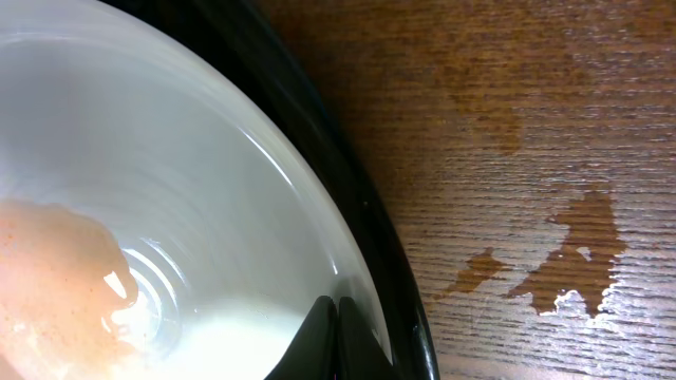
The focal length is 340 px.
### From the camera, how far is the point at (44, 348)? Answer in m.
around 0.14 m

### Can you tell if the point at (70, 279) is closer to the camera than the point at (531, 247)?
no

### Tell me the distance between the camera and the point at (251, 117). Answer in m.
around 0.09 m

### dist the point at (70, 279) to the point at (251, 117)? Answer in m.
around 0.10 m

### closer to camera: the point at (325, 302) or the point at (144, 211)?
the point at (325, 302)

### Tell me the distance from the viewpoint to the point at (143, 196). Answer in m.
around 0.11 m

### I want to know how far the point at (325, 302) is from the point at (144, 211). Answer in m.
around 0.07 m

